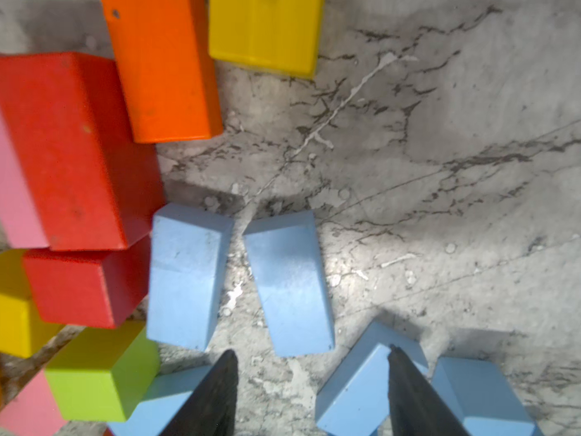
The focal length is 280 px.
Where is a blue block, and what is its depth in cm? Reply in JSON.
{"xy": [353, 406], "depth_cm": 13.8}
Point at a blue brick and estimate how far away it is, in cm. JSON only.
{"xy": [190, 232], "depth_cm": 11.1}
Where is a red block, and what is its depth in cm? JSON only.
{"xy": [94, 180], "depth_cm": 9.1}
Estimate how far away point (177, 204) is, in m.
0.121
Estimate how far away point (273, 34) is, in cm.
7.6
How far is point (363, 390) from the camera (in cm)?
13.4
